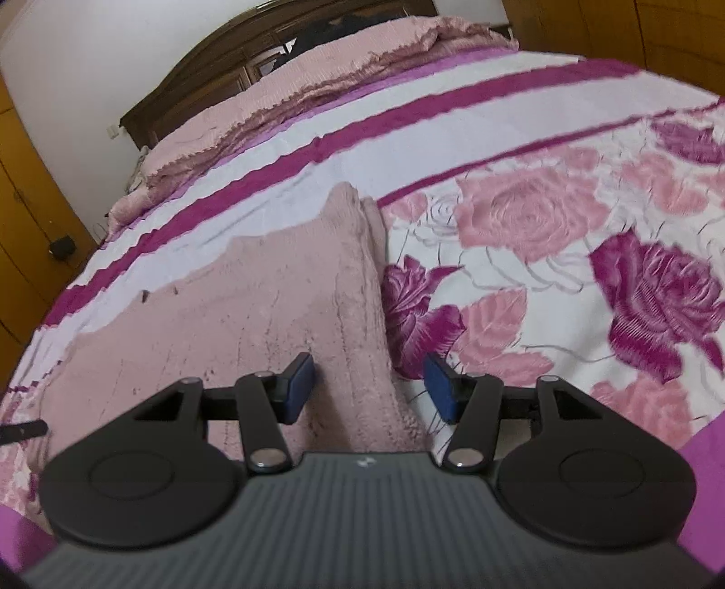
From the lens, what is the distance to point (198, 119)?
49.55 inches

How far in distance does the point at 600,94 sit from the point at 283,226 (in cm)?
46.4

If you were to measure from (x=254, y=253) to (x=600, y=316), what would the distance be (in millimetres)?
276

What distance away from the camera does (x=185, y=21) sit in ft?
4.481

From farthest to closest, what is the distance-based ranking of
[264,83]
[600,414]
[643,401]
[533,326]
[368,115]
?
1. [264,83]
2. [368,115]
3. [533,326]
4. [643,401]
5. [600,414]

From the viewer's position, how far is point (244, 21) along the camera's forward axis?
56.56 inches

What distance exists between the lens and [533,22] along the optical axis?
52.21 inches

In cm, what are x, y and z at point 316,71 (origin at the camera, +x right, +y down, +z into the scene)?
(-18.4, -73.9, 102.5)

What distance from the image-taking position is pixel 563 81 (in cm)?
42.2

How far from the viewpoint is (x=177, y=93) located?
5.282ft

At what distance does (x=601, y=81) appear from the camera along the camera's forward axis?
1.260 feet

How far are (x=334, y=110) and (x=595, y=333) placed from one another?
2.676 feet

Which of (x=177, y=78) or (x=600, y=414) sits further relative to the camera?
(x=177, y=78)

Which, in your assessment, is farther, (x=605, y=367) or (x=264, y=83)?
(x=264, y=83)

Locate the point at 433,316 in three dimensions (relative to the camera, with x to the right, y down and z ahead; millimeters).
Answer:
(35, 20, 178)

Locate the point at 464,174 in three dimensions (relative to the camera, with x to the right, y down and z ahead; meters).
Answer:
(0.083, -0.091, 0.275)

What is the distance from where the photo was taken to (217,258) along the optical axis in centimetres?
33.7

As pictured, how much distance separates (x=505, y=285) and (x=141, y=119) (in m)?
2.400

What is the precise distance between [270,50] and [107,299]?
177.1cm

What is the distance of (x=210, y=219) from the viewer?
47.2 centimetres

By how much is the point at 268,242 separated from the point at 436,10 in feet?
6.837

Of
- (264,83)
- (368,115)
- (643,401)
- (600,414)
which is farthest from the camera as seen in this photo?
(264,83)

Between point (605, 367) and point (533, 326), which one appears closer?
point (605, 367)
